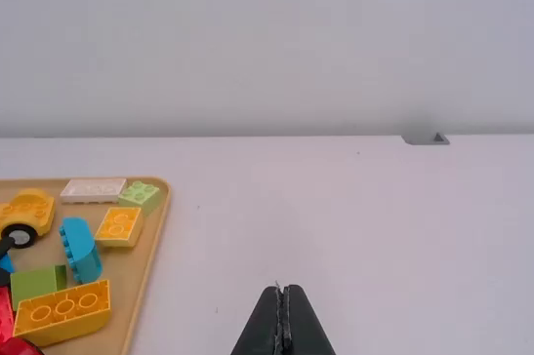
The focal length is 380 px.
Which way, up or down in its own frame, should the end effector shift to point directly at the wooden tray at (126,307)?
The gripper should go down.
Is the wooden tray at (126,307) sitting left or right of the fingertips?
The wooden tray at (126,307)? left.
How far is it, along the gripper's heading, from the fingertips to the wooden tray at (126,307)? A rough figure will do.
Looks like 6 inches.
